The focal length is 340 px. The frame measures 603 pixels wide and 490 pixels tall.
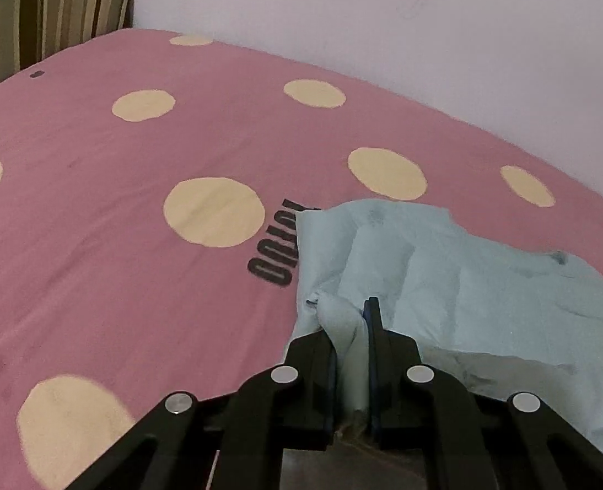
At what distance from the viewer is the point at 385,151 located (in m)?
0.459

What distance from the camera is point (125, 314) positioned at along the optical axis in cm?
24.9

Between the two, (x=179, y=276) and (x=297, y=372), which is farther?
(x=179, y=276)

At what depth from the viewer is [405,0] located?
494 millimetres

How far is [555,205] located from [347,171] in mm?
371

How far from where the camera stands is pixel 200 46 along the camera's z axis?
2.111 feet

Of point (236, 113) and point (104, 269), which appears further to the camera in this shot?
point (236, 113)

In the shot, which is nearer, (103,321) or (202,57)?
(103,321)

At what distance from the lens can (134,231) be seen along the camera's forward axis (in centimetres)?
30.5

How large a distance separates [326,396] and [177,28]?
94.7 cm

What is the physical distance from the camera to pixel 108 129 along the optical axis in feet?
1.328

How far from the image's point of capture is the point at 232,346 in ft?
0.826

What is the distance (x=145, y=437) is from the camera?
0.059 m

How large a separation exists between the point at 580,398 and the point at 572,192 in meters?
0.461

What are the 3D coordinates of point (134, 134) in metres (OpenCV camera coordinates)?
(-0.231, -0.144, 0.406)

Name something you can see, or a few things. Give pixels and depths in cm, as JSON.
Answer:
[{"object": "pink spotted bed", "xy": [77, 254], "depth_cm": 27.4}, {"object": "white wall", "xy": [463, 6], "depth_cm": 45.3}]

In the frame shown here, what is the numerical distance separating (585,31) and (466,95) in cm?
29.0

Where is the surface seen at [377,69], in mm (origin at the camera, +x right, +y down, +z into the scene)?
(146, -355, 612)
